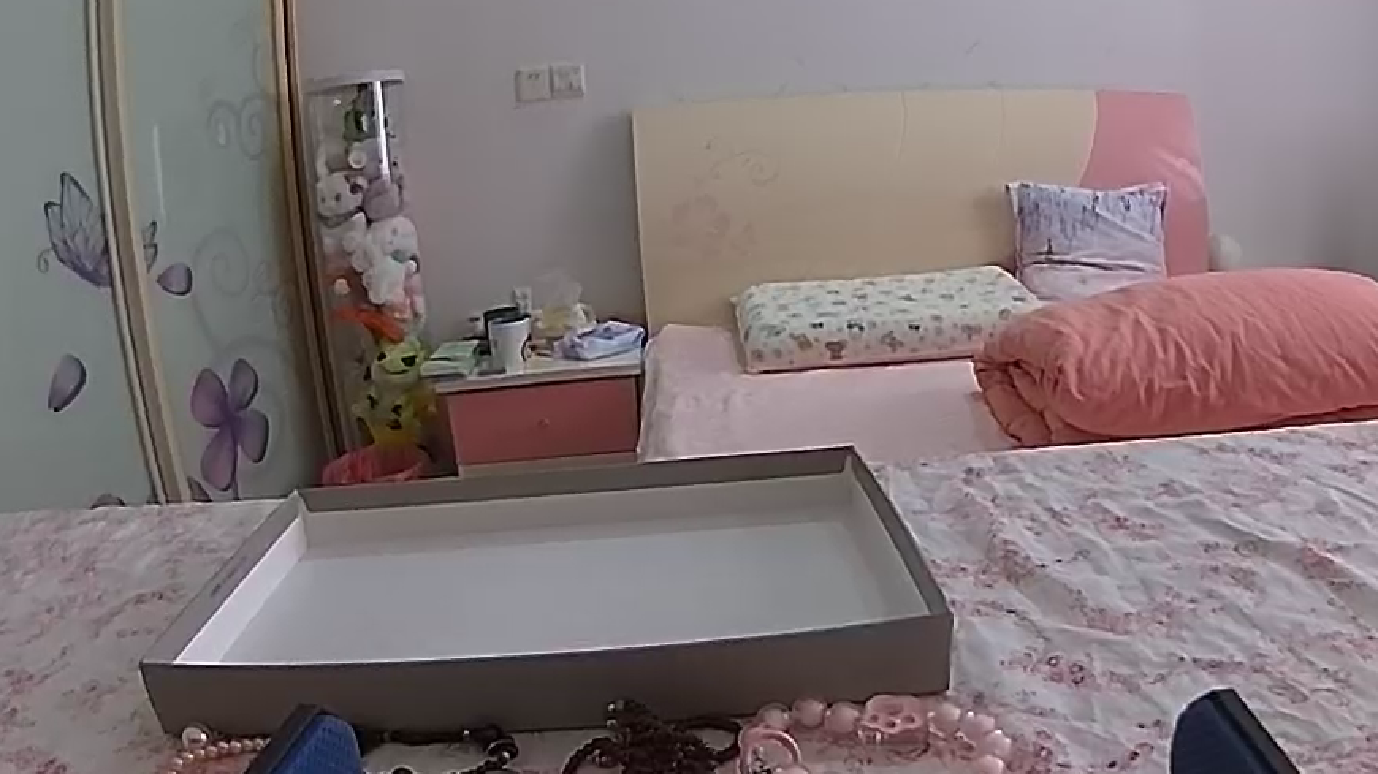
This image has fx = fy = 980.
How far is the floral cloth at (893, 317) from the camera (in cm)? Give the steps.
Real span ~ 62.7 cm
Edge pixels: (739, 330), (1028, 307)
Span in pixels = sqrt((1028 - 739)**2 + (330 - 307)**2) = 290 px
Distance from the camera = focal length * real span / span in pixels = 980 * 62.7 / 290 = 211.9 cm
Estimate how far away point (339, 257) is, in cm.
218.9
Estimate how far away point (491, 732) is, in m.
0.340
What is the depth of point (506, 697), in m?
0.344
